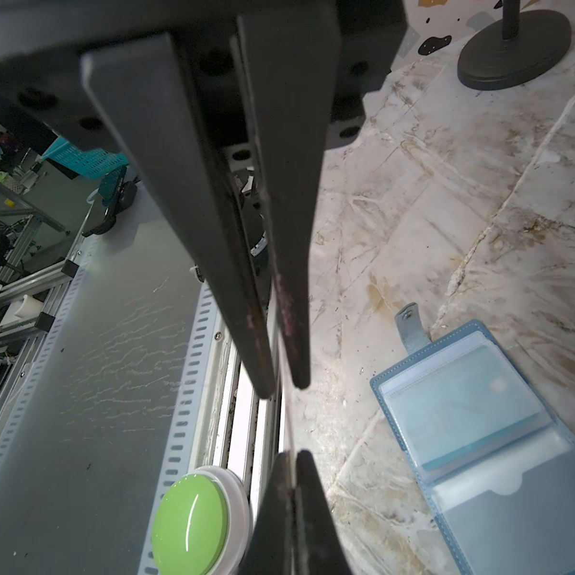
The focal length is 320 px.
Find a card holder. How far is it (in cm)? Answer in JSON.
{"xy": [535, 511], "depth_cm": 19.7}
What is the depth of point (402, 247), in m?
0.338
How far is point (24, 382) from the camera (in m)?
0.563
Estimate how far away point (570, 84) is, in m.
0.337
